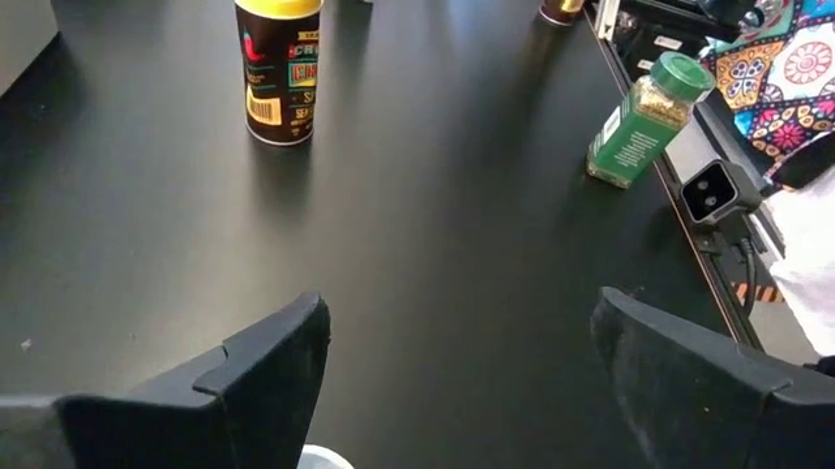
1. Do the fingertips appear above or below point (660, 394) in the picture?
above
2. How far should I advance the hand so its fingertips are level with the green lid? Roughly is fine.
~222mm
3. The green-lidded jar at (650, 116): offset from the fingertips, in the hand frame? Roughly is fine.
right 164mm; up 35mm; forward 237mm
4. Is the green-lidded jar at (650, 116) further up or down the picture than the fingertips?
up
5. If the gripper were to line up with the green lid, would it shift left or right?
right
